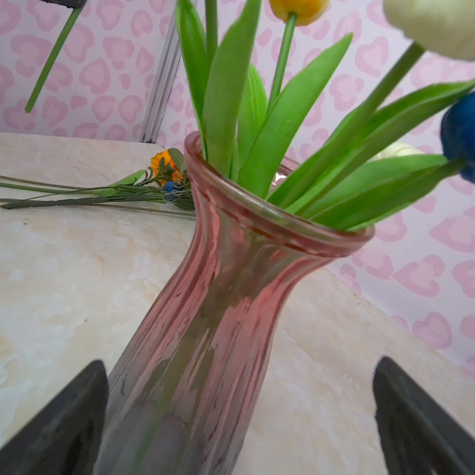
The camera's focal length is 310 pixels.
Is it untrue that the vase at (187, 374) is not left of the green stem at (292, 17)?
yes
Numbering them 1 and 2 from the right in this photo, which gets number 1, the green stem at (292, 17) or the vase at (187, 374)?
the green stem
